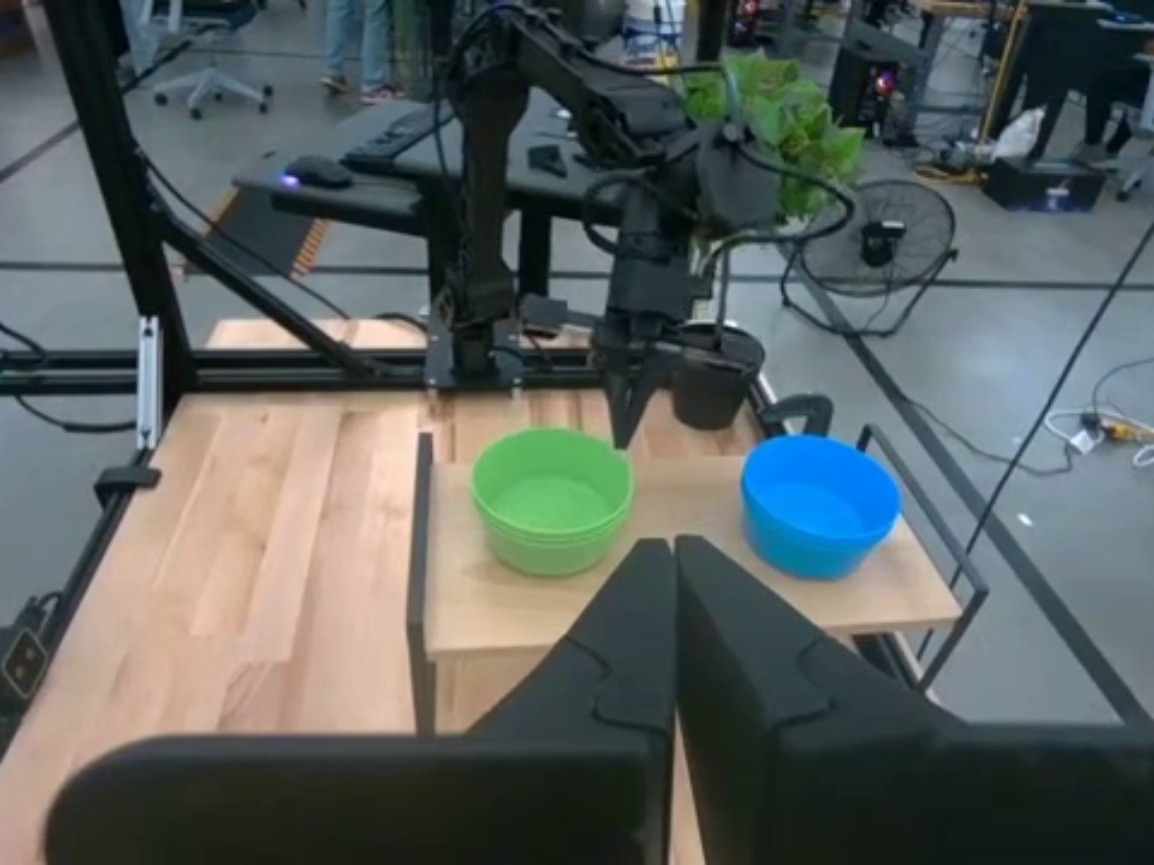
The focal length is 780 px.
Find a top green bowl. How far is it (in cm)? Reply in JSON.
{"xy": [549, 472], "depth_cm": 63.0}
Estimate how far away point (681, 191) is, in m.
0.548
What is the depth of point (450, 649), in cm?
51.7
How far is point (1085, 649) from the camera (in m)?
1.806
